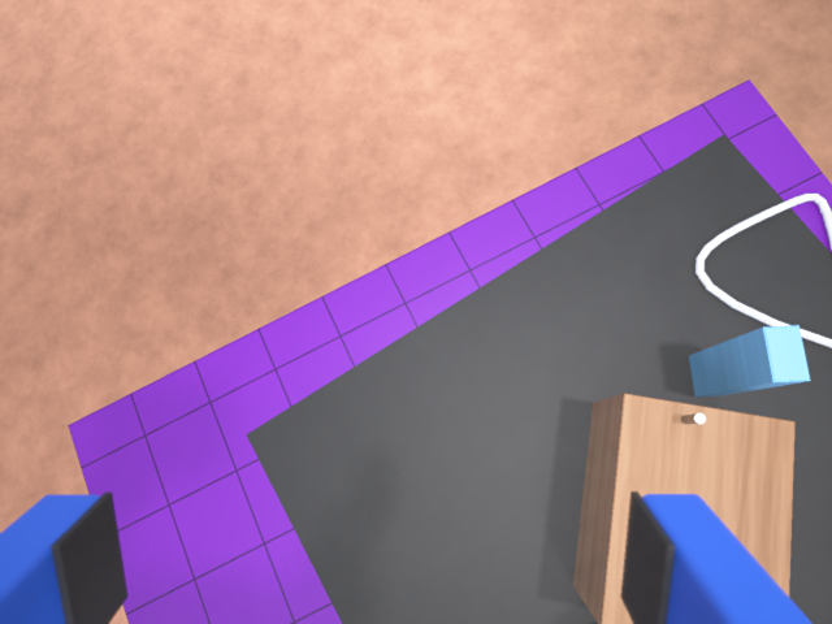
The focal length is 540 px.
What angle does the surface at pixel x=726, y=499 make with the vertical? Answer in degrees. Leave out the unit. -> 90
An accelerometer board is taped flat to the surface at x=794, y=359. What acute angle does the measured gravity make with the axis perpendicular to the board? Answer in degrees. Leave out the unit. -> 0
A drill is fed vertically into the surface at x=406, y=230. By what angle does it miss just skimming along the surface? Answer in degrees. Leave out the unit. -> 90
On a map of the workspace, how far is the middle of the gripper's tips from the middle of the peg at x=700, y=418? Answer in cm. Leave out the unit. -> 12.5
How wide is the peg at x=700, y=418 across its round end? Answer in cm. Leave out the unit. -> 0.4
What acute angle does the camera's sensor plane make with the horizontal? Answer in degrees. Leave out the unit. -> 14
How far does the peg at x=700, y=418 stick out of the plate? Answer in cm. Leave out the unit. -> 1.8
